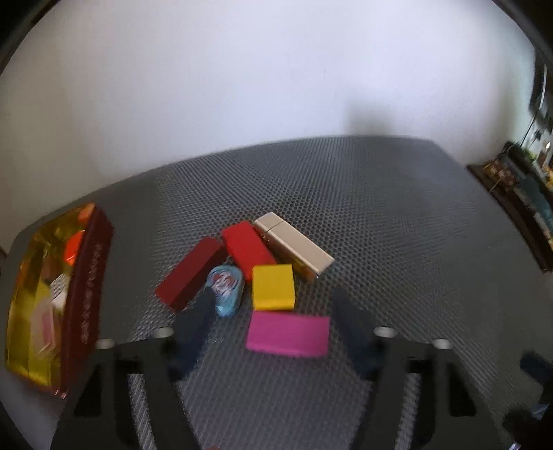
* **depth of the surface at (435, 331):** 0.148m
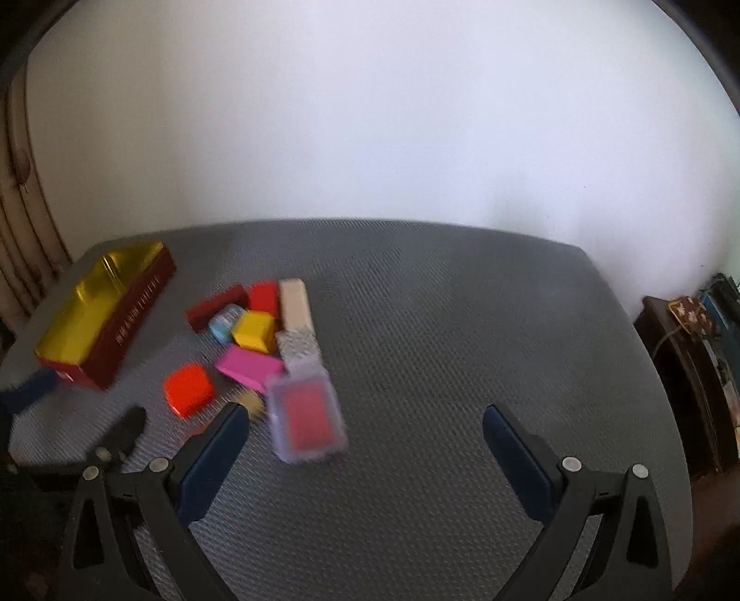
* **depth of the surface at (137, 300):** 0.290m
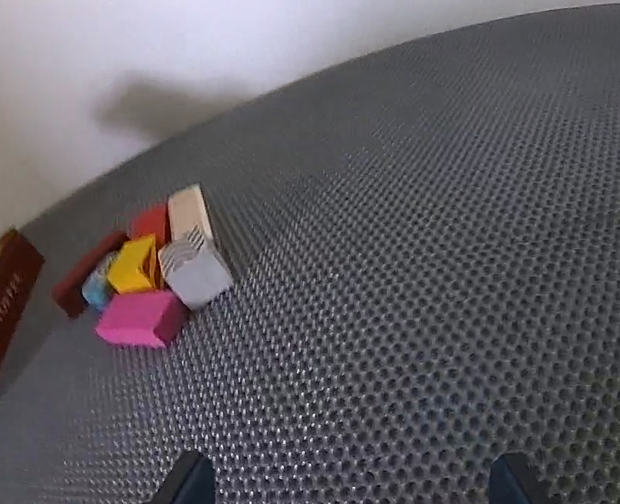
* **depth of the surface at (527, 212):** 0.217m
